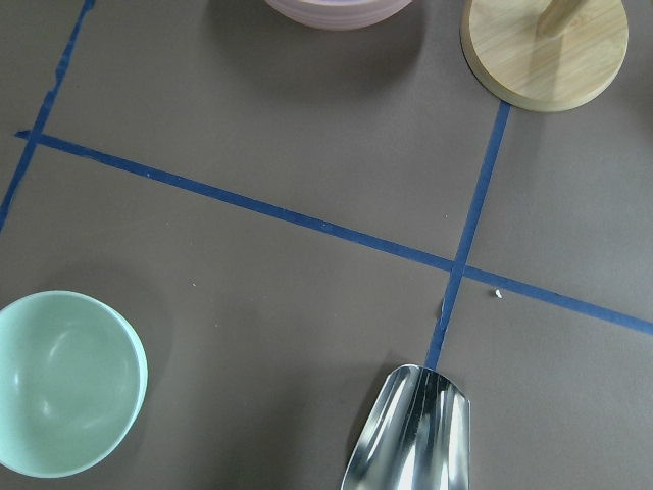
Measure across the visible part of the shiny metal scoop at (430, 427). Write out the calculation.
Real size ≈ 8.7 cm
Opposite edges: (364, 427), (468, 427)
Size in pixels = 468 − 364 = 104 px
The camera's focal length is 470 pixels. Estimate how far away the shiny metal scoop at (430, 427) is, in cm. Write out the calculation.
Distance from the camera = focal length × real size / size in pixels = 470 × 8.7 / 104 = 39.3 cm
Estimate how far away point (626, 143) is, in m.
0.421
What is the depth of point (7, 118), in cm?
43.0
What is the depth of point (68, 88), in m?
0.432
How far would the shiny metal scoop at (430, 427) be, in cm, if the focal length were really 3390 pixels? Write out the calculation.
Distance from the camera = focal length × real size / size in pixels = 3390 × 8.7 / 104 = 283.6 cm
